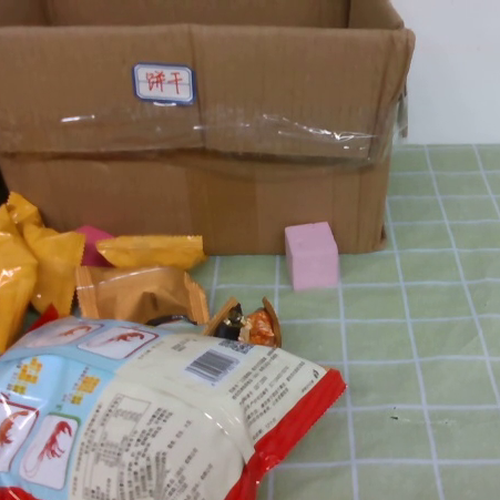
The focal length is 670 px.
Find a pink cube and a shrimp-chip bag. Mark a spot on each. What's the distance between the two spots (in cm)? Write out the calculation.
Pink cube: pixel (310, 246), depth ~ 51.2 cm
Shrimp-chip bag: pixel (111, 426), depth ~ 35.2 cm
Difference in the image plane ~ 14.3 cm
Depth difference = 51.2 - 35.2 = 16.0 cm
Distance = sqrt(difference in the image plane**2 + depth difference**2) = sqrt(14.3**2 + 16.0**2) = 21.5 cm
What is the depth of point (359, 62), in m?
0.431
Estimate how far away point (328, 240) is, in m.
0.520
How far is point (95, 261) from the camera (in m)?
0.498
